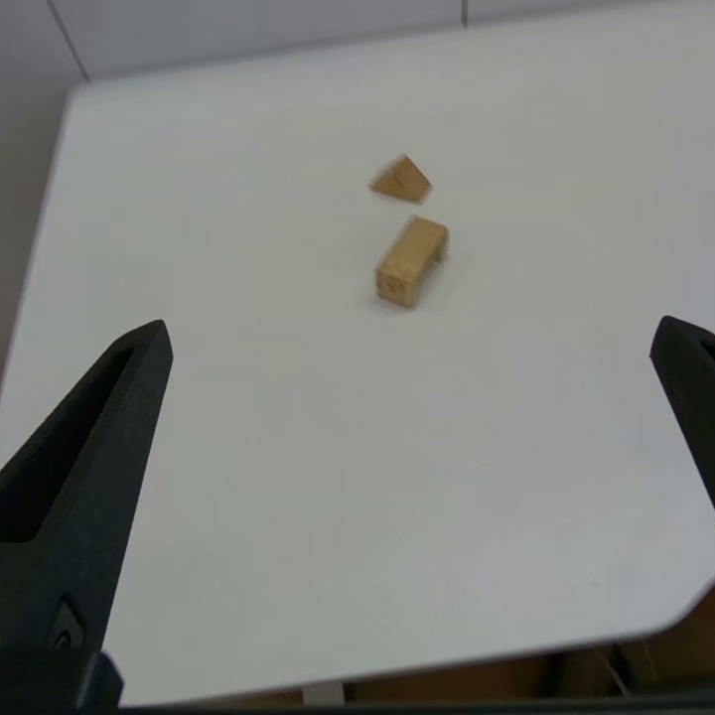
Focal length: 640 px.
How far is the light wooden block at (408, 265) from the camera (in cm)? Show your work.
Physical size ≈ 6.8 cm
Endpoints: (387, 300), (435, 222)
Size in the image = √((435 − 387)² + (300 − 222)²) = 92 px
Depth = focal length × physical size / size in the image = 640 × 6.8 / 92 = 47.3 cm
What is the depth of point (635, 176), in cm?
52.8
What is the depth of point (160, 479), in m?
0.407
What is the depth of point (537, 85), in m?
0.604
